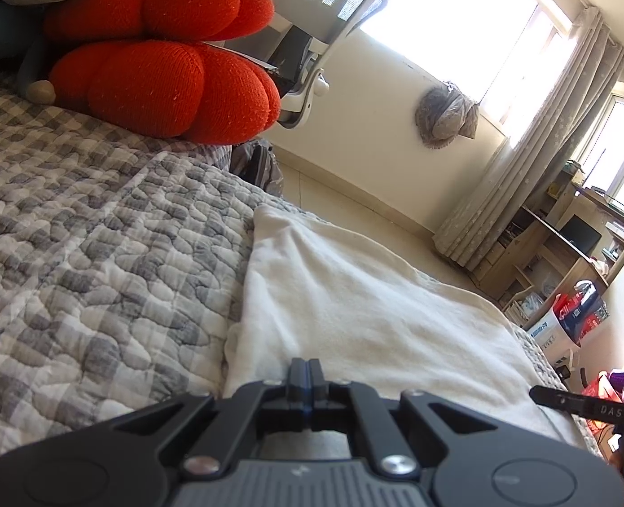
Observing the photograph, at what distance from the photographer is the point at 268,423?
0.291 feet

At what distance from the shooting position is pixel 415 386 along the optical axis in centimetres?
17.3

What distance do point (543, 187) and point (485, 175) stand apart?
629 millimetres

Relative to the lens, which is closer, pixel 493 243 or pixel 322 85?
pixel 322 85

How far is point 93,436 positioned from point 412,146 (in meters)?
2.383

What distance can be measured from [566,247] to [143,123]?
8.078 feet

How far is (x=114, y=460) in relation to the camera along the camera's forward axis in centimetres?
4.9

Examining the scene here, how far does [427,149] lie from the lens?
85.86 inches

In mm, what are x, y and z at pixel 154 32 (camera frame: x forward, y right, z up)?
(320, -191, 285)

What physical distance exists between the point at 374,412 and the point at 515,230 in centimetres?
257.7

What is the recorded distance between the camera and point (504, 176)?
1.972m

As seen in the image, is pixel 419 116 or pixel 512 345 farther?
pixel 419 116

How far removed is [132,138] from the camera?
316 mm

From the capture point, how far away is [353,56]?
190.9cm

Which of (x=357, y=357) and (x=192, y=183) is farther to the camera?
(x=192, y=183)

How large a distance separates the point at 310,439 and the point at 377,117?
2.253 metres

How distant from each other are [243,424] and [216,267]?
0.142m

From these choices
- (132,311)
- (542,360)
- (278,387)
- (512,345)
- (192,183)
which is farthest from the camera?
(542,360)

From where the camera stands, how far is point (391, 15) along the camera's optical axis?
179.6cm

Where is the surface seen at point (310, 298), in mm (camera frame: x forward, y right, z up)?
(197, -1, -27)

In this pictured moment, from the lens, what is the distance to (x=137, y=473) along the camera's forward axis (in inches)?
1.85

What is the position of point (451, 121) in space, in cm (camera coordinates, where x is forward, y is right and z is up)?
(194.7, 91.5, 88.5)

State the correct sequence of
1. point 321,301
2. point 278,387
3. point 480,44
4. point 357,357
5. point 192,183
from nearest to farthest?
point 278,387 → point 357,357 → point 321,301 → point 192,183 → point 480,44
